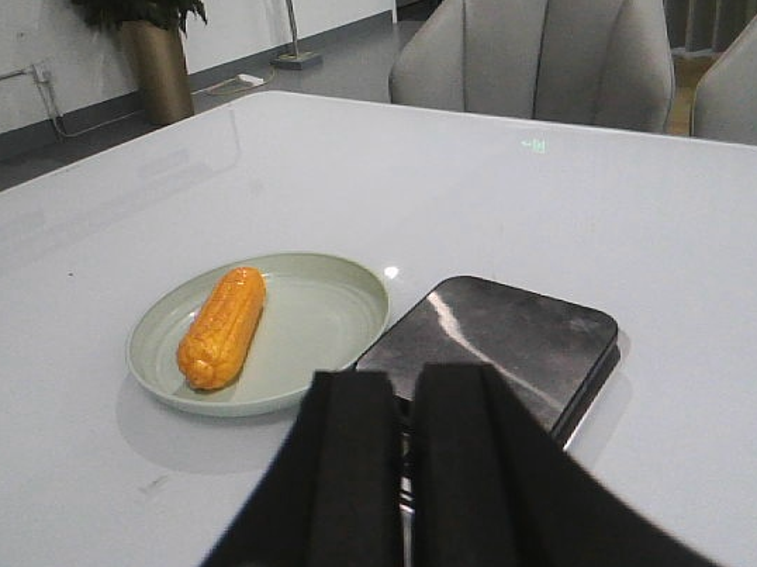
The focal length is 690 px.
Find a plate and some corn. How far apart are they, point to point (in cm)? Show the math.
Plate: at (325, 311), depth ≈ 56.4 cm
Corn: at (213, 351), depth ≈ 47.4 cm
Gap across the image ≈ 7.0 cm
Depth gap = 56.4 - 47.4 = 9.0 cm
Straight-line distance = sqrt(gap across the image^2 + depth gap^2) = sqrt(7.0^2 + 9.0^2) = 11.4 cm
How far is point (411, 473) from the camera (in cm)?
9.3
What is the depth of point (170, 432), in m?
0.467
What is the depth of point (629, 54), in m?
1.062
